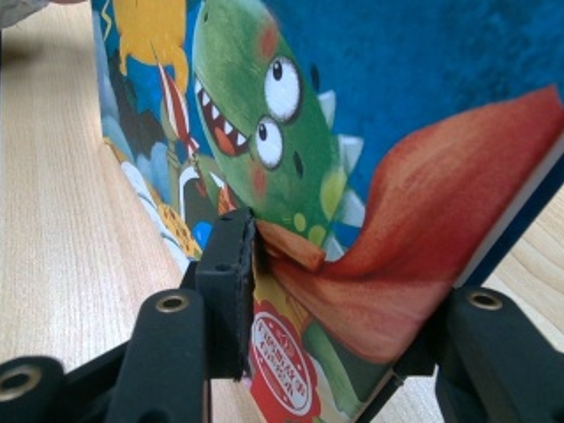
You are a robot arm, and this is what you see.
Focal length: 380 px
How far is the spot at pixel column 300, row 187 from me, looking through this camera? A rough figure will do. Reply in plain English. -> Depth: 8 cm.
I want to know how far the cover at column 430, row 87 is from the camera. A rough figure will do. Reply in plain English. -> Estimated at 5 cm.
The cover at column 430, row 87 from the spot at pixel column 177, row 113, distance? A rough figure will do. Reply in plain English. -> Estimated: 11 cm.
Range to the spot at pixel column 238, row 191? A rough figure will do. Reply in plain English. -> 10 cm from the camera.
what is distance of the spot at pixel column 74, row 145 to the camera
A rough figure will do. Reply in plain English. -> Roughly 24 cm from the viewpoint.
